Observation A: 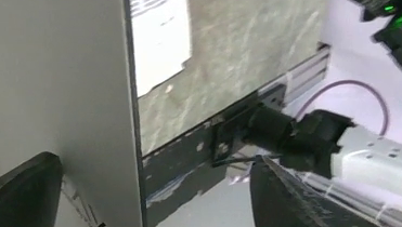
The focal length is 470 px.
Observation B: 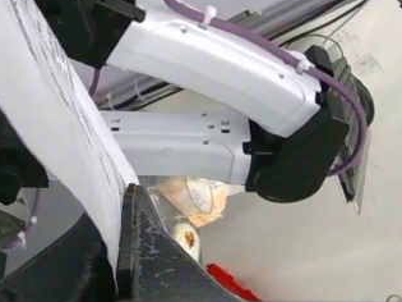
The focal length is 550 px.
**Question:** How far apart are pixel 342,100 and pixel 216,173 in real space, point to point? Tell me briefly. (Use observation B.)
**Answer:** About 13.1 cm, straight-line.

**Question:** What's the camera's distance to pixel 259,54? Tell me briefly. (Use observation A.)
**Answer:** Estimated at 67.9 cm.

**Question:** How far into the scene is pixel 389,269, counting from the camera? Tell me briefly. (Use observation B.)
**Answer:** That's 256.4 cm.

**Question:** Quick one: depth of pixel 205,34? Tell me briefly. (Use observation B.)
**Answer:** Close to 42.8 cm.

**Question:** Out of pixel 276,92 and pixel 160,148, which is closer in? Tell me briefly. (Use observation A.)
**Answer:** Pixel 160,148 is nearer.

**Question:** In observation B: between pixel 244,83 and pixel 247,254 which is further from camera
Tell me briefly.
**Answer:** pixel 247,254

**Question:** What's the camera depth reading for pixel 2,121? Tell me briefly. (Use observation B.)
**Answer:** It's roughly 52.4 cm from the lens.

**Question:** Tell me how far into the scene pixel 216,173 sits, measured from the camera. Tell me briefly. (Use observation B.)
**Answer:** Maybe 52.5 cm.

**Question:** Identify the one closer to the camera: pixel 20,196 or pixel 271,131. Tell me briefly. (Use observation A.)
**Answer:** Pixel 20,196, by the look of it.

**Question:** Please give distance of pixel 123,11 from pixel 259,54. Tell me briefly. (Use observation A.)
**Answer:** I'd say 59.8 cm.

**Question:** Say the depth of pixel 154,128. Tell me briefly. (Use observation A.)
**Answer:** Pixel 154,128 sits about 53.0 cm away.

